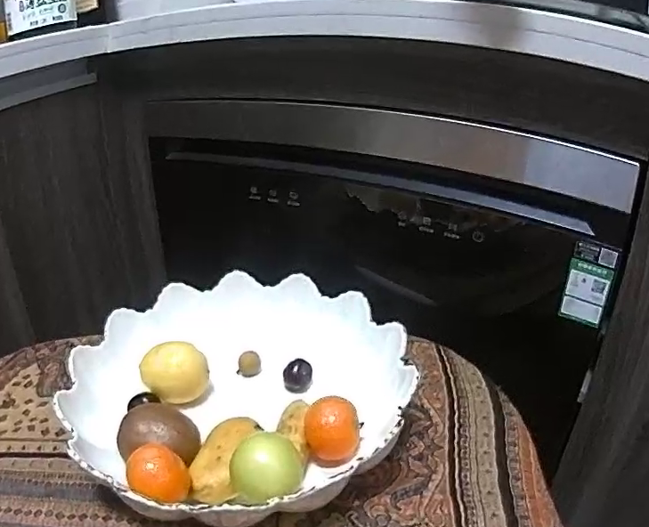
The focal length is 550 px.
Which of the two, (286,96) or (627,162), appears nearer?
(627,162)

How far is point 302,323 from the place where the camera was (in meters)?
0.52

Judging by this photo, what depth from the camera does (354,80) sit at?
1.803 feet

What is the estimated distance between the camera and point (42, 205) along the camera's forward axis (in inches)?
25.00

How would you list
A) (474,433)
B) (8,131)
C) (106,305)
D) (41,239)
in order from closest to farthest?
(474,433) < (8,131) < (41,239) < (106,305)

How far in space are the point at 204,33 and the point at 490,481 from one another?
0.54m

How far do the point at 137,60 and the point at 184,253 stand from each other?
0.939 ft

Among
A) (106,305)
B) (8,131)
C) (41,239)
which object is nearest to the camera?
(8,131)

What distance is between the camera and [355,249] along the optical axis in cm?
63.2

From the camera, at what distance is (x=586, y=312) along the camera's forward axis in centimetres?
51.2

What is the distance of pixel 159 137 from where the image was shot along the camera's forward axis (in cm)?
70.8

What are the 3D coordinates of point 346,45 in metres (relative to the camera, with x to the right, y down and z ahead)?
(0.024, -0.227, 0.536)

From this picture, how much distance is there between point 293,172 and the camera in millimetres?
630

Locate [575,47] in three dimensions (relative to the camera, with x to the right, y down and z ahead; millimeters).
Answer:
(204, -193, 402)

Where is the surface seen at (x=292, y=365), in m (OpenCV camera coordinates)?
(-0.028, 0.089, 0.473)

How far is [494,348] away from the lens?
586mm

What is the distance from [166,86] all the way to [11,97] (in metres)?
0.20

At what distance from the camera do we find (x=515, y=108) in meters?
0.48

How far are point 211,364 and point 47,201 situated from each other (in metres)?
0.34

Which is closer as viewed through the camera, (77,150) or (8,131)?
(8,131)

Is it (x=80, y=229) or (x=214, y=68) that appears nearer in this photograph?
(x=214, y=68)

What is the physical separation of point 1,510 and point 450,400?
40.0 cm

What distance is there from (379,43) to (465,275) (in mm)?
257
